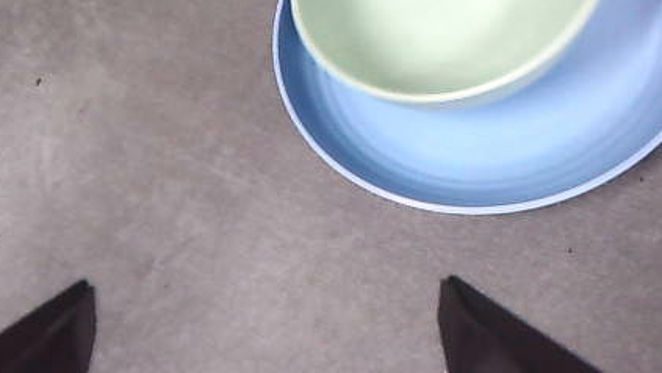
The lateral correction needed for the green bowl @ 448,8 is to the right.
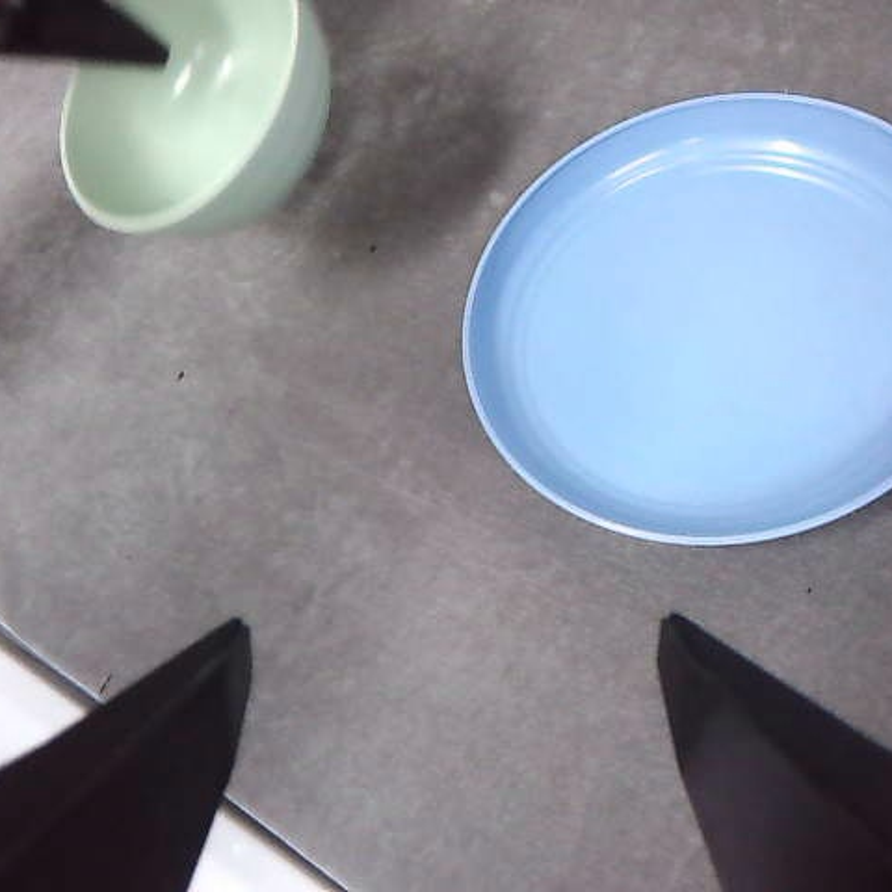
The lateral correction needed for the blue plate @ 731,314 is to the right.
